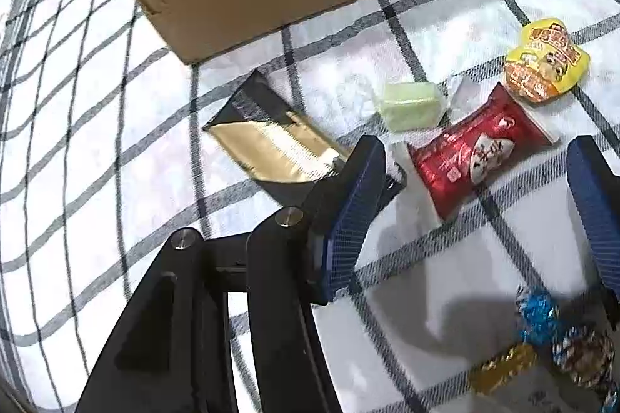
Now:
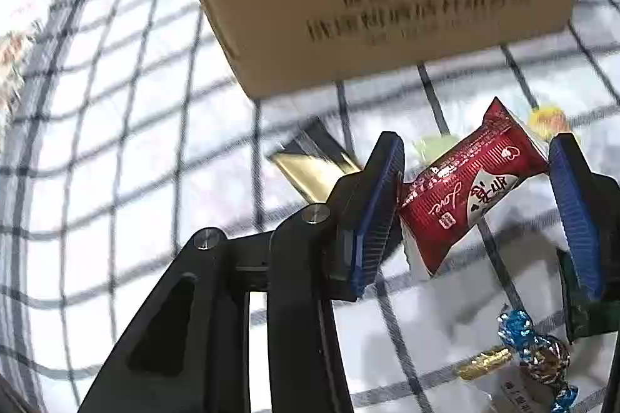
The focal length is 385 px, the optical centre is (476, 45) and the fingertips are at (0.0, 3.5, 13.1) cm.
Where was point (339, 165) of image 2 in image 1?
[285, 126]
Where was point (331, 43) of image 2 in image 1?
out of view
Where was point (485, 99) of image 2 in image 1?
[463, 23]
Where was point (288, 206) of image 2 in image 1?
[233, 188]
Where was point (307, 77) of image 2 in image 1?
[245, 26]
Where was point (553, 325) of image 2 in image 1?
[587, 307]
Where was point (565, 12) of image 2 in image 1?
out of view
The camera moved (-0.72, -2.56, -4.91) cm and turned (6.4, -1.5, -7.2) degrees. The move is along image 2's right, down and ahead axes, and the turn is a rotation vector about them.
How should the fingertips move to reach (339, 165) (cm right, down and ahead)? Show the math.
In image 1: (285, 126)
Lens distortion: too large to triangulate
Estimated depth ≈ 19.0 cm
Right of the camera ≈ -7.3 cm
Down from the camera ≈ 6.4 cm
From the fingertips = (right, down, depth) - fingertips = (-7.3, 6.4, 19.0) - (0.0, 3.5, 13.1) = (-7.3, 2.9, 5.9) cm
Between the fingers? no
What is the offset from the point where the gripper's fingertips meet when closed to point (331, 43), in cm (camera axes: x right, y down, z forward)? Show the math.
In image 1: out of view, so can't triangulate
Estimated depth ≈ 20.6 cm
Right of the camera ≈ -8.2 cm
Down from the camera ≈ -0.1 cm
From the fingertips = (right, down, depth) - fingertips = (-8.2, -0.1, 20.6) - (0.0, 3.5, 13.1) = (-8.2, -3.6, 7.5) cm
Between the fingers? no
